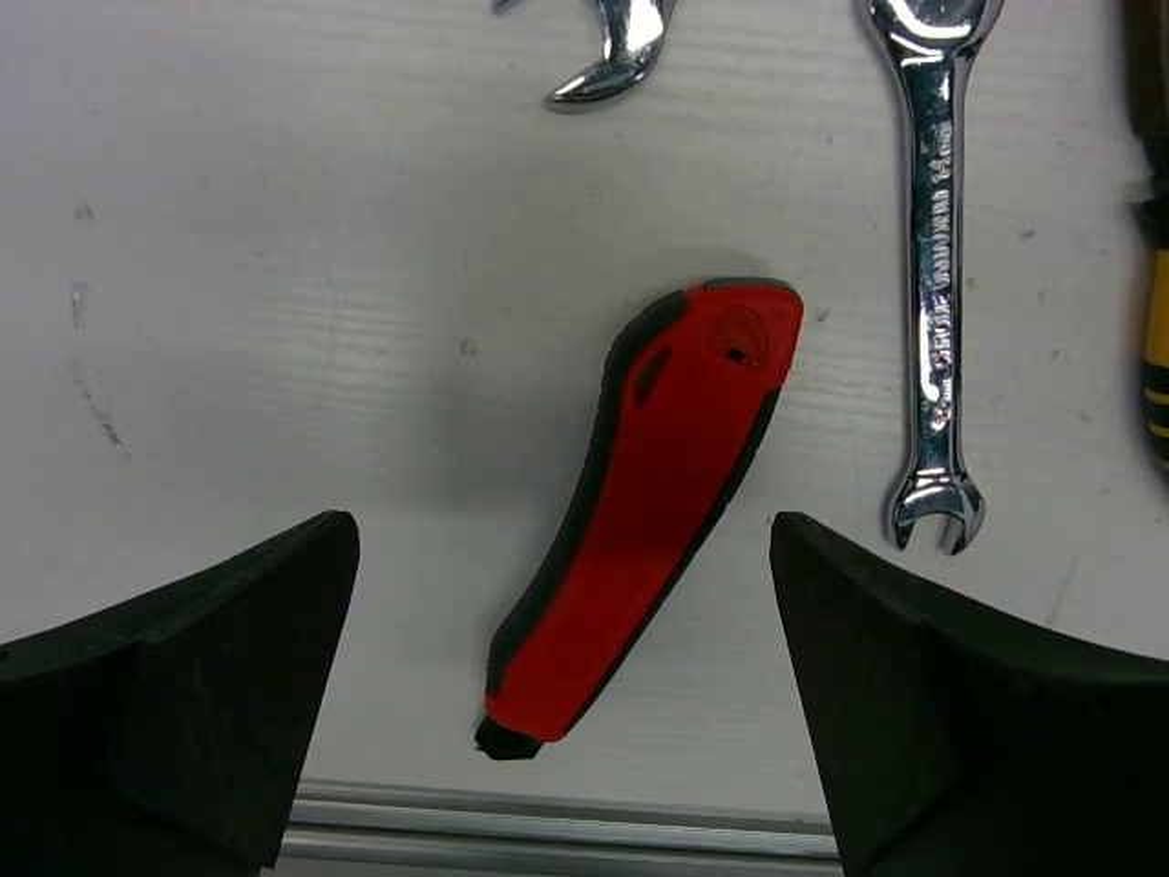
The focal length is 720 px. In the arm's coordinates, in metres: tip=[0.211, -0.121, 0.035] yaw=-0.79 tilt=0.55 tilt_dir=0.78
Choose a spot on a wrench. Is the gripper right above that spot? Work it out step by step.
Wrench: at (936, 274)
Spot straight below the gripper: (566, 463)
Gap right in the picture: about 0.087 m
Gap up in the picture: about 0.047 m
Picture right, in the arm's axes = (cos(yaw), sin(yaw)) = (cos(-0.79), sin(-0.79)) = (0.704, -0.710)
Picture up, in the arm's axes = (-sin(yaw), cos(yaw)) = (0.710, 0.704)
Move = gap right * picture right + gap up * picture up = 0.087 * (0.704, -0.710) + 0.047 * (0.710, 0.704) = (0.095, -0.029) m
Target = tip + move = (0.211, -0.121) + (0.095, -0.029) = (0.306, -0.150) m
Distance to move = sqrt(0.095^2 + (-0.029)^2) = 0.099 m
Lined up (within 0.02 m)? 0.099 >= 0.02, so no
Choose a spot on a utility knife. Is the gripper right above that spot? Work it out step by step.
Utility knife: at (662, 481)
Spot straight below the gripper: (566, 463)
Gap right in the picture: about 0.023 m
Gap up in the picture: about 0.002 m
Picture right, in the arm's axes = (cos(yaw), sin(yaw)) = (cos(-0.79), sin(-0.79)) = (0.704, -0.710)
Picture up, in the arm's axes = (-sin(yaw), cos(yaw)) = (0.710, 0.704)
Move = gap right * picture right + gap up * picture up = 0.023 * (0.704, -0.710) + 0.002 * (0.710, 0.704) = (0.018, -0.015) m
Target = tip + move = (0.211, -0.121) + (0.018, -0.015) = (0.229, -0.136) m
Distance to move = sqrt(0.018^2 + (-0.015)^2) = 0.023 m
Lined up (within 0.02 m)? 0.023 >= 0.02, so no
